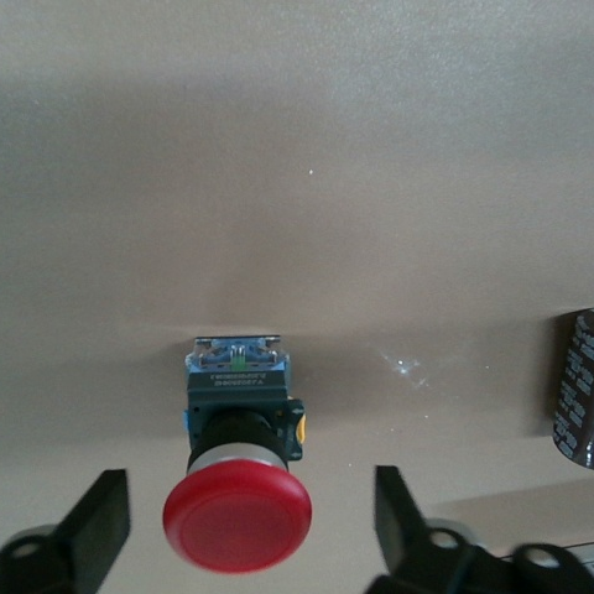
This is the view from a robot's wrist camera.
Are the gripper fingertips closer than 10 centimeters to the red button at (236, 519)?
Yes
